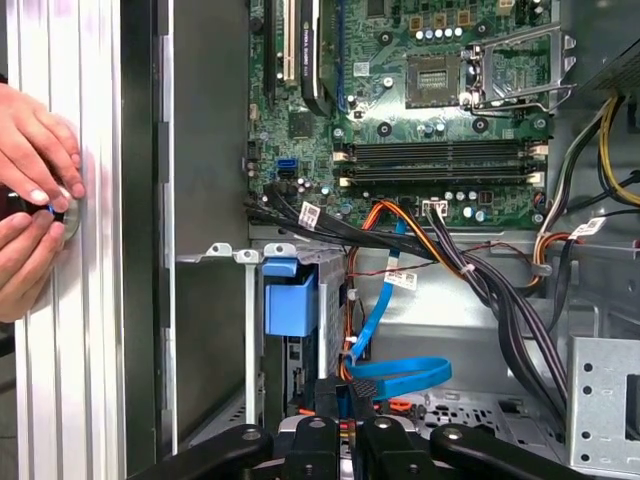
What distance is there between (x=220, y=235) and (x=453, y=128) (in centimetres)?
20.2

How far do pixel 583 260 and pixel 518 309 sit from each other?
4.7 cm

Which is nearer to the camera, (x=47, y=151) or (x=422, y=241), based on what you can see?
(x=422, y=241)

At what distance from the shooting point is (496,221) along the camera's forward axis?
313 millimetres

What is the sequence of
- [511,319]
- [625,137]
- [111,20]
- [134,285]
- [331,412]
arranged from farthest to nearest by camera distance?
1. [111,20]
2. [625,137]
3. [511,319]
4. [134,285]
5. [331,412]

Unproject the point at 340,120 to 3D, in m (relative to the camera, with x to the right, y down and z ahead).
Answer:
(0.020, -0.105, 0.337)

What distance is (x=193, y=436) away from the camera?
244 mm

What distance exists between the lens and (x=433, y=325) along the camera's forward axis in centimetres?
34.3

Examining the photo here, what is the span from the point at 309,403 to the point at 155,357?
0.085m

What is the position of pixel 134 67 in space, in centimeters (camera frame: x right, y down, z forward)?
(-9.4, -9.1, 20.2)

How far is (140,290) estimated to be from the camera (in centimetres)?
20.5

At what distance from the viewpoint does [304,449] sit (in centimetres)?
9.8

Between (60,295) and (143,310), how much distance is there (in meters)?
0.297

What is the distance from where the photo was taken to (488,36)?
0.308m

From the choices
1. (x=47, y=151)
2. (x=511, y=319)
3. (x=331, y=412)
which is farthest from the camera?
(x=47, y=151)

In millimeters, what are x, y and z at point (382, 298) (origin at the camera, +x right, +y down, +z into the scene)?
(46, 38, 281)

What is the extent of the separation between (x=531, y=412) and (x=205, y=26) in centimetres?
37.7

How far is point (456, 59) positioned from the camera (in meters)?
0.313

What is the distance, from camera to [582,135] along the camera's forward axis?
0.948 ft

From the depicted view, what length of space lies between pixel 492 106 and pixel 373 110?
0.305 feet

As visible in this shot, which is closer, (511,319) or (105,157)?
(511,319)

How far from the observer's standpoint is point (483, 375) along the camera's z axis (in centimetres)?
33.5

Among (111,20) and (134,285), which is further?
(111,20)
